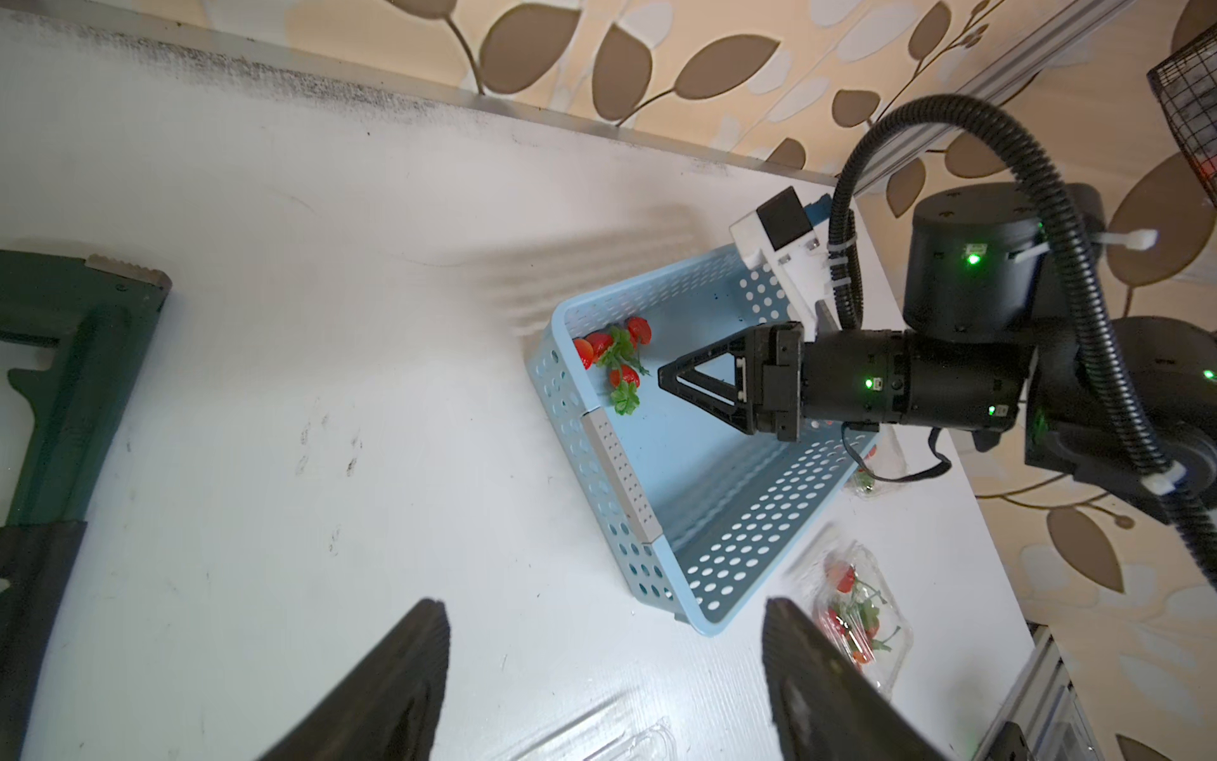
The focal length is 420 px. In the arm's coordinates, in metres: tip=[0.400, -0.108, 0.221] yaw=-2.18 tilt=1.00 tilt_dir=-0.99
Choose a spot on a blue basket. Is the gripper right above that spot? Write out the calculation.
Blue basket: pixel (707, 498)
Spot straight below the gripper: (437, 596)
Gap right in the picture ≈ 0.217 m
Gap up in the picture ≈ 0.071 m
Picture right, in the arm's axes = (cos(yaw), sin(yaw)) = (cos(-2.18), sin(-2.18)) = (-0.572, -0.820)
Picture up, in the arm's axes = (-sin(yaw), cos(yaw)) = (0.820, -0.572)
Move = gap right · picture right + gap up · picture up = 0.217 · (-0.572, -0.820) + 0.071 · (0.820, -0.572) = (-0.066, -0.219) m
New position = tip + move = (0.400, -0.108) + (-0.066, -0.219) = (0.334, -0.327) m
Distance to move = √((-0.066)² + (-0.219)²) = 0.229 m
Lined up (within 0.02 m)? 0.229 ≥ 0.02, so no
